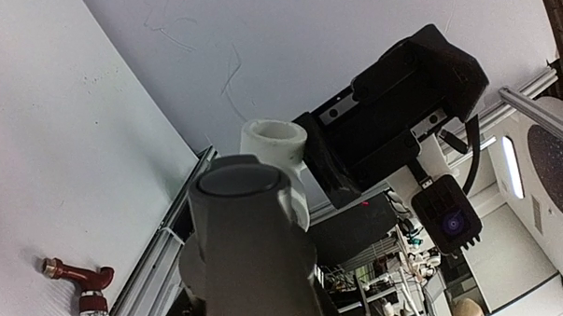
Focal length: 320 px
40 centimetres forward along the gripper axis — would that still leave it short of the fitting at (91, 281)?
no
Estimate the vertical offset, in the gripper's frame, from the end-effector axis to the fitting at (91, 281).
down by 24.8 centimetres
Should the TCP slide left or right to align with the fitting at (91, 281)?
left
